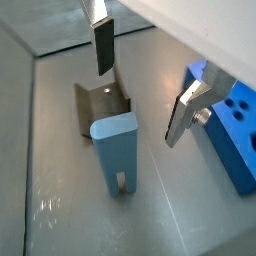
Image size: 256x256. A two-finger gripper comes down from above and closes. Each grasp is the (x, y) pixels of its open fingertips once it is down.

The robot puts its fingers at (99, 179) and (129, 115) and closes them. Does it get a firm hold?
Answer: Yes

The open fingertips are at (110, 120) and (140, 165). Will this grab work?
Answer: Yes

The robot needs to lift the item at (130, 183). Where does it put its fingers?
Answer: [[85, 151], [145, 133]]

